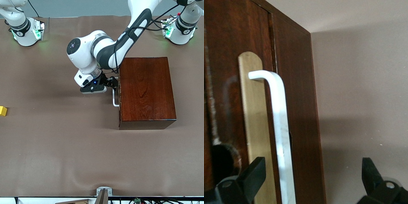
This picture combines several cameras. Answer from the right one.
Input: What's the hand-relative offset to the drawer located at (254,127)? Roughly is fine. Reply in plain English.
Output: Go 5 centimetres left, 4 centimetres up and 1 centimetre back.
